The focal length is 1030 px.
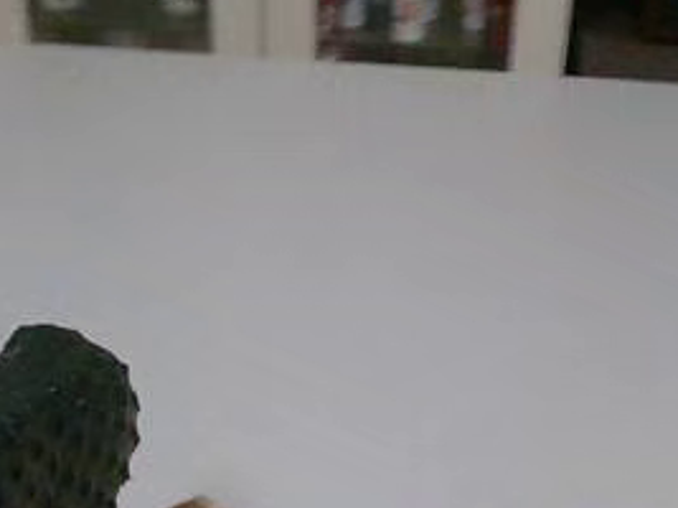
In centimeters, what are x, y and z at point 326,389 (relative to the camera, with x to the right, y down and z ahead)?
(-0.4, 4.7, 35.2)

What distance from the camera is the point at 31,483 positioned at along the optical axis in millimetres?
81

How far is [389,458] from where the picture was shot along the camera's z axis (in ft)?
1.040

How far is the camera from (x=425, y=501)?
0.298 m

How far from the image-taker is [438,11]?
114.1 centimetres

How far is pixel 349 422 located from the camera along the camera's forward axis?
1.099 feet

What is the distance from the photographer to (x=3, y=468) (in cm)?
7.6

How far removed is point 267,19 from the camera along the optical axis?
3.734 feet

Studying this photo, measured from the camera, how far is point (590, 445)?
32.2 cm

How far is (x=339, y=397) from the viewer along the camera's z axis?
34.9 centimetres
